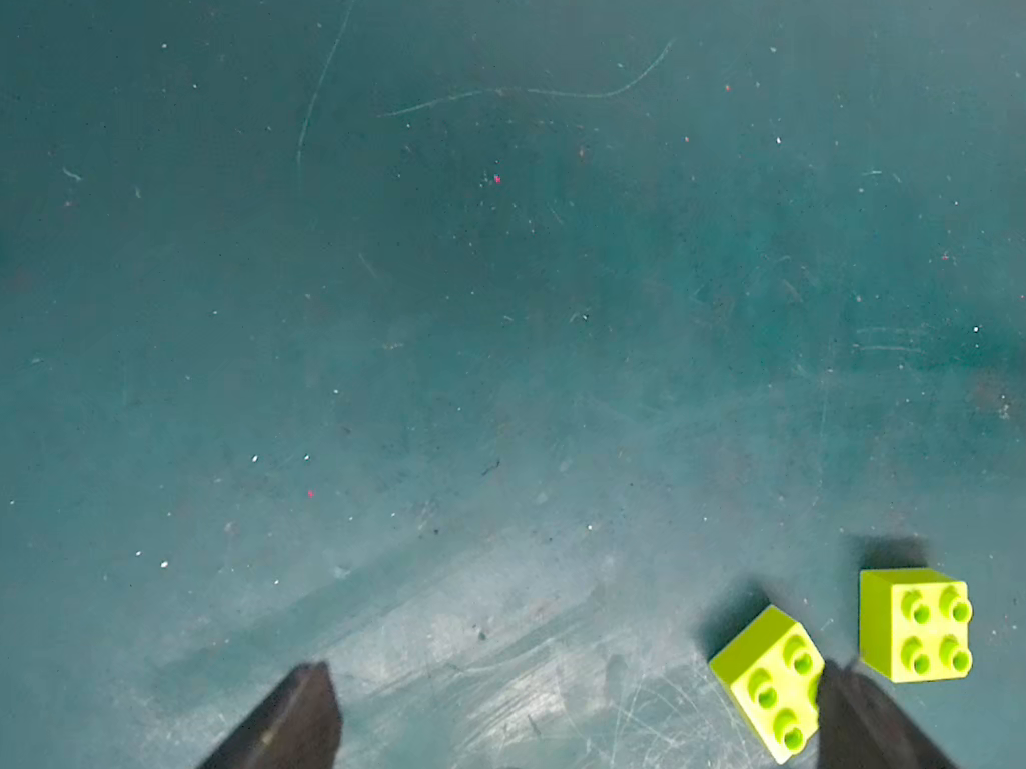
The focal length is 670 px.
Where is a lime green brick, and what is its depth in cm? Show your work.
Pixel: (769, 664)
Opposite edges: (741, 709), (819, 654)
Size in the image = sqrt((819 - 741)^2 + (709 - 654)^2) = 95 px
Physical size ≈ 3.2 cm
Depth = focal length * physical size / size in the image = 670 * 3.2 / 95 = 22.6 cm
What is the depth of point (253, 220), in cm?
21.3
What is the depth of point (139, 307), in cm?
20.4
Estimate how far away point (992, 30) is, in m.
0.28
